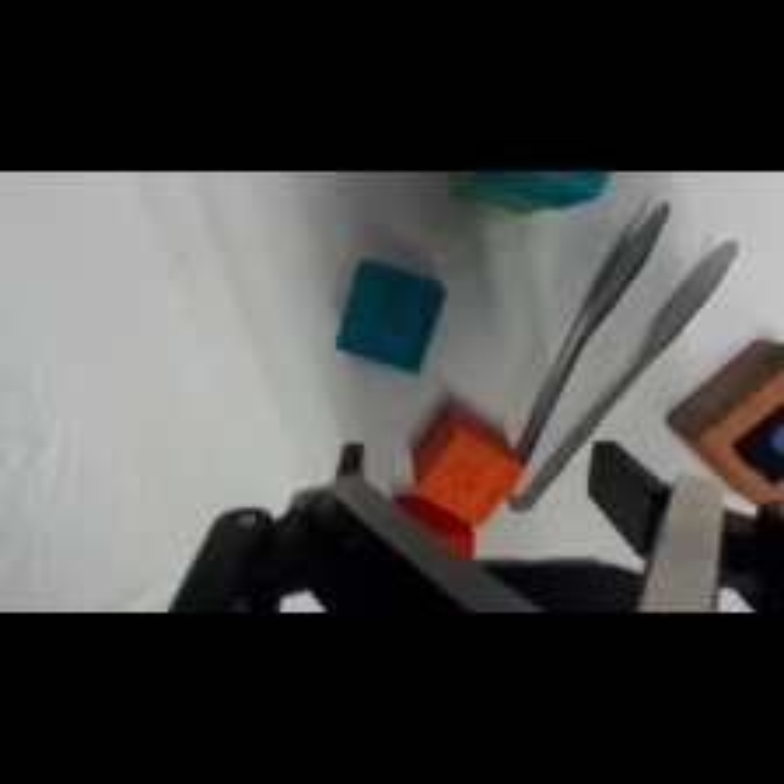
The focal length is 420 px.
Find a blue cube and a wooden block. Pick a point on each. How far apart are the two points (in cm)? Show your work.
Blue cube: pixel (390, 316), depth ≈ 25.8 cm
Wooden block: pixel (743, 421), depth ≈ 28.2 cm
Offset in the image plane ≈ 24.5 cm
Depth offset = 28.2 − 25.8 = 2.4 cm
Distance = √(offset in the image plane² + depth offset²) = √(24.5² + 2.4²) = 24.6 cm
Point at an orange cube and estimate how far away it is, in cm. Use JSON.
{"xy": [463, 470], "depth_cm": 28.8}
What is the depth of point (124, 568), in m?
0.38
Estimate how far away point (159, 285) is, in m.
0.30
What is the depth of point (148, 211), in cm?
28.9
